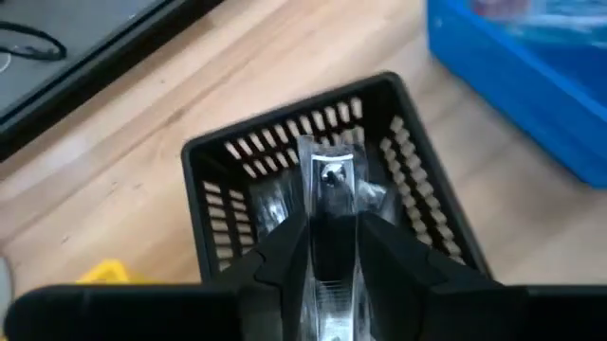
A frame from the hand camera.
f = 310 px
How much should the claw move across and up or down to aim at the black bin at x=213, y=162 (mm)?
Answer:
59 mm to the left, 6 mm up
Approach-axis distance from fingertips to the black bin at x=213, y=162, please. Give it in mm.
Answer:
57 mm
